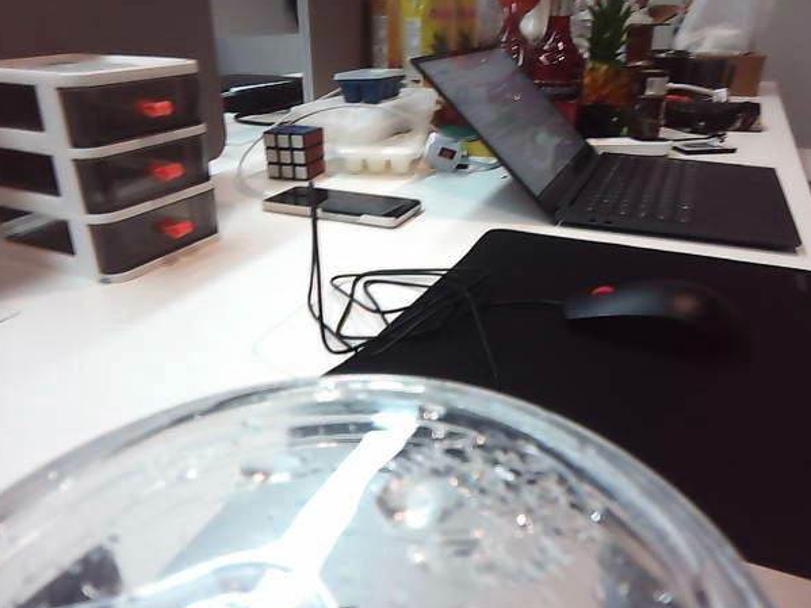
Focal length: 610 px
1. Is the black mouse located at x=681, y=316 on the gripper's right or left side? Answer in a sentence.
The side of the gripper that the black mouse located at x=681, y=316 is on is the right.
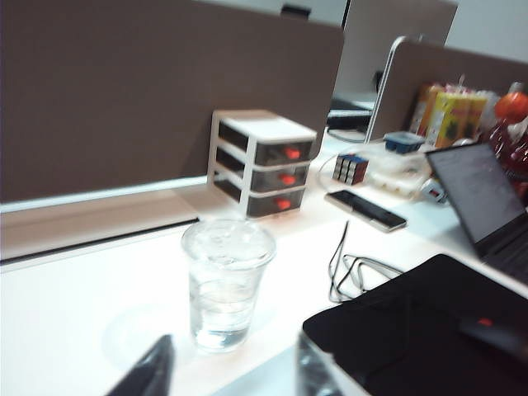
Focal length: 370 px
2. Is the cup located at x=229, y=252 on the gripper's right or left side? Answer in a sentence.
The side of the gripper that the cup located at x=229, y=252 is on is the left.
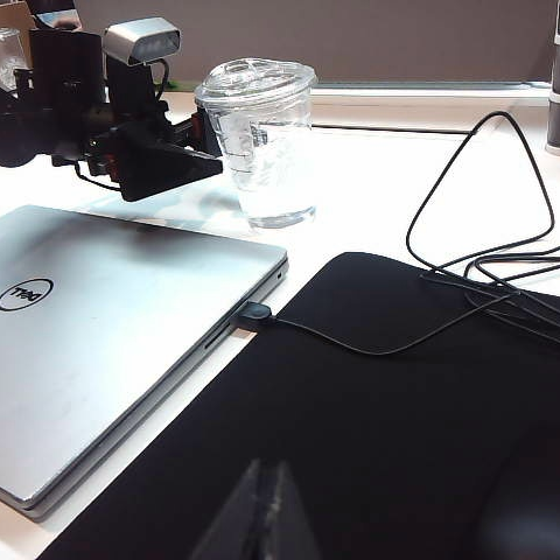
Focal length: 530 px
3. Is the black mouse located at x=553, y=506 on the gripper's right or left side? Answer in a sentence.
The side of the gripper that the black mouse located at x=553, y=506 is on is the right.
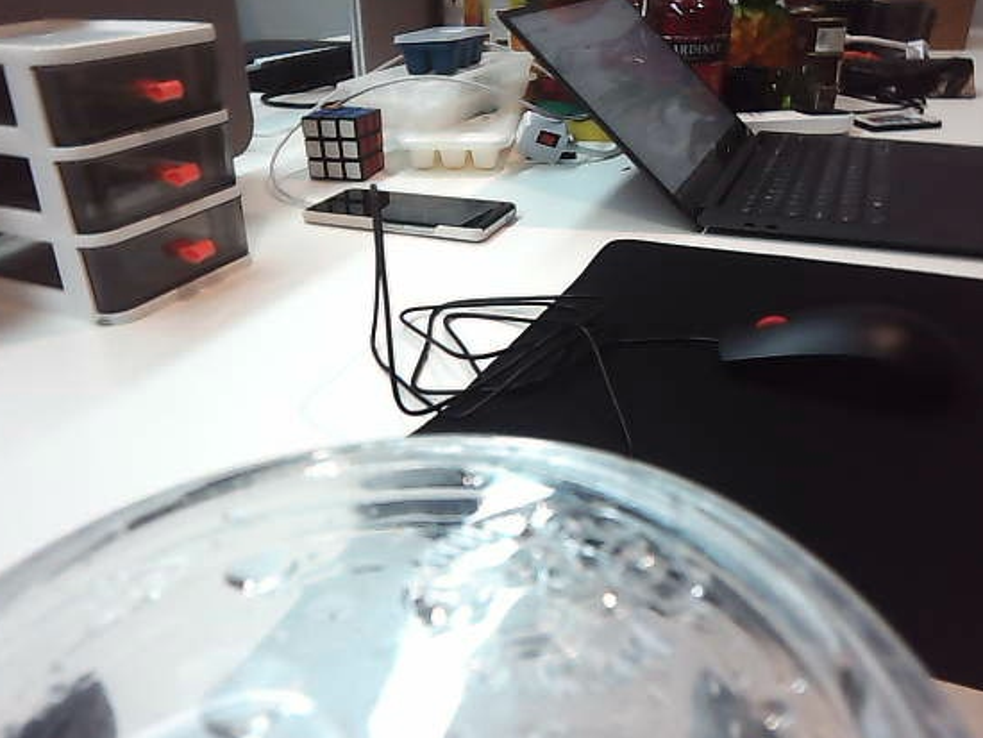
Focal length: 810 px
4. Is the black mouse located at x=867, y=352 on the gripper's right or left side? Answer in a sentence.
The side of the gripper that the black mouse located at x=867, y=352 is on is the right.
